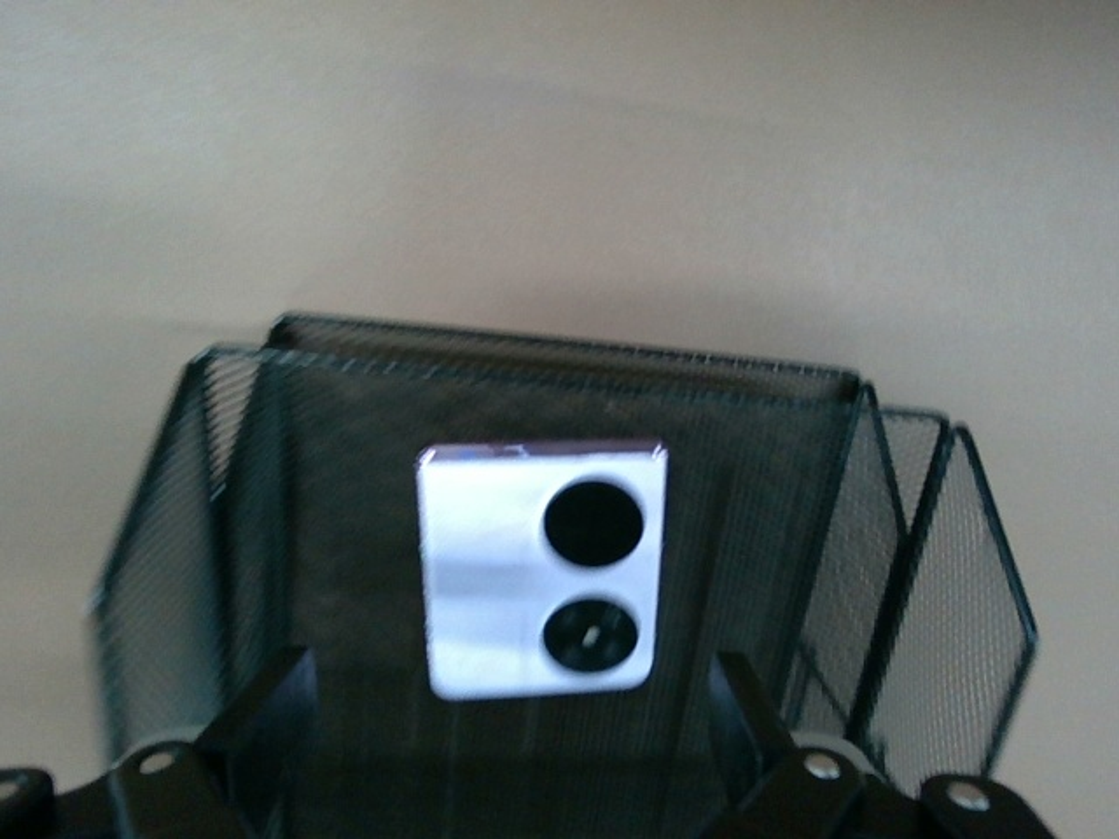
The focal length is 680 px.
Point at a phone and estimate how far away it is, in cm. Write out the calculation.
Location: (544, 567)
Endpoints: (422, 575), (661, 565)
Apparent size = sqrt((661 - 422)^2 + (575 - 565)^2) = 239 px
Actual size ≈ 7.4 cm
Depth = focal length * actual size / apparent size = 680 * 7.4 / 239 = 21.1 cm
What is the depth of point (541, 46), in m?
0.245
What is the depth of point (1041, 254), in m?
0.287
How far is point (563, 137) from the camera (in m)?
0.254
